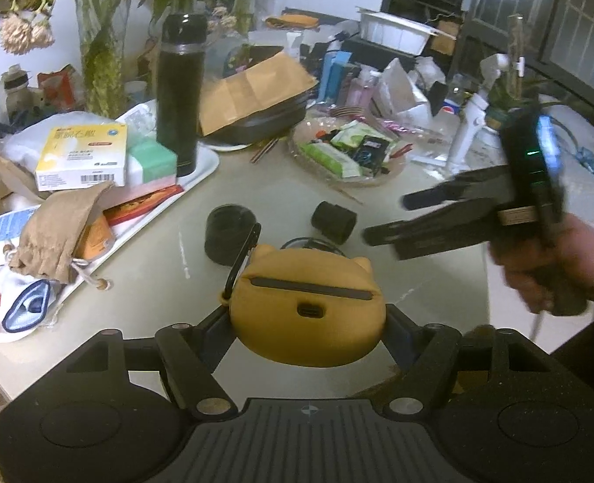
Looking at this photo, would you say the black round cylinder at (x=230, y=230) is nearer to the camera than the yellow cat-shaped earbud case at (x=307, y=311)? No.
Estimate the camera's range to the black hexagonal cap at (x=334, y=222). 15.8 in.
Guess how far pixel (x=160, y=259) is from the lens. 13.7 in.
